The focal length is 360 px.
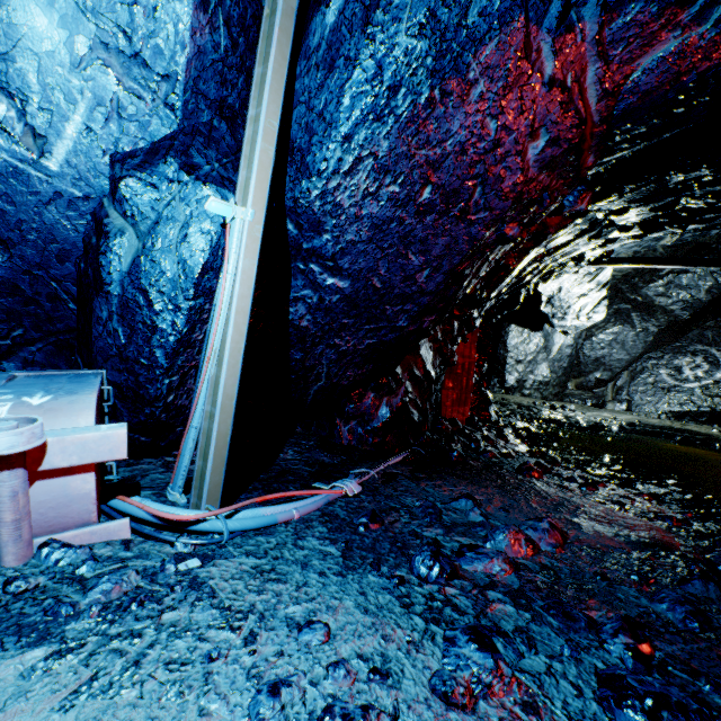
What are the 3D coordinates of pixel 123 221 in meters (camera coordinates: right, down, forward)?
(-1.69, -0.99, 2.58)

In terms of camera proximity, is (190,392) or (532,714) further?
(190,392)

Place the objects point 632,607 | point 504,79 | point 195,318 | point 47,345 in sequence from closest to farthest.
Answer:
point 632,607
point 504,79
point 195,318
point 47,345

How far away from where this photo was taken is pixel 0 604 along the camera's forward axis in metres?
1.46

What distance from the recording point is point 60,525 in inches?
75.8

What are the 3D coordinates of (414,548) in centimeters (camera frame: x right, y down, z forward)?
(34, 118, 226)

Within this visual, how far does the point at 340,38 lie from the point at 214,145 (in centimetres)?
113

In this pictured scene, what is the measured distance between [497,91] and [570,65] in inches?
18.1

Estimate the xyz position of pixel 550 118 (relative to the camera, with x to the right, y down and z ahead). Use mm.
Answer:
(1205, -1534, 2289)

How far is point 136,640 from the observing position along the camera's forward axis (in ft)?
4.45

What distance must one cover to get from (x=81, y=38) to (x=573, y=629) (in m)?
4.09

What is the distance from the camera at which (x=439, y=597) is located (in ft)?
5.88

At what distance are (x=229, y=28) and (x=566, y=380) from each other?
1631 centimetres

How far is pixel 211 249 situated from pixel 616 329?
16156 millimetres

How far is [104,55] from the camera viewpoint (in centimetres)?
218

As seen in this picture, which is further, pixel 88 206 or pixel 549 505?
pixel 549 505

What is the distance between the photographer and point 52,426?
6.30 feet

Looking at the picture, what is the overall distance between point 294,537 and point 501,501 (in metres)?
2.02

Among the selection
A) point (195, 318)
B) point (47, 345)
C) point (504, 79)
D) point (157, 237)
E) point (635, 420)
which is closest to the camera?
point (504, 79)

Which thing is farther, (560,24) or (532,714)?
(560,24)

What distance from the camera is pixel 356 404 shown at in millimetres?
4254

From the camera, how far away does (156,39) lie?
2.20 metres

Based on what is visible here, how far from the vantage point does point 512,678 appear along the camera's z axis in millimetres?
1337
